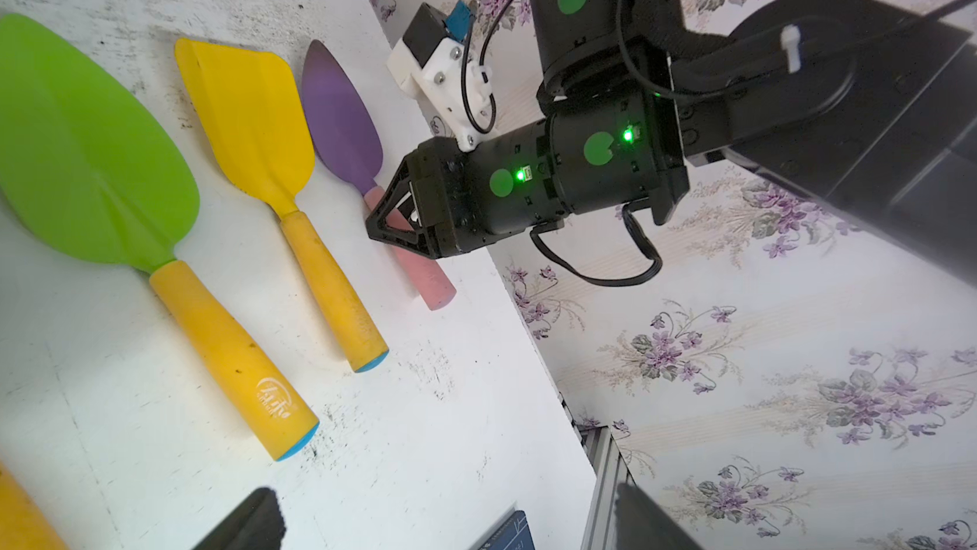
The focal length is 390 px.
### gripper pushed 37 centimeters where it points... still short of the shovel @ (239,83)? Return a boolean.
False

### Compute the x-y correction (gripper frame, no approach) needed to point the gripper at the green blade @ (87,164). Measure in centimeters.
Left by 16.9 centimeters; up by 5.3 centimeters

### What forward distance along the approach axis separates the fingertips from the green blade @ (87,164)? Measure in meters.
Roughly 0.121 meters

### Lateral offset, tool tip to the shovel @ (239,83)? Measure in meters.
Left by 0.135 meters

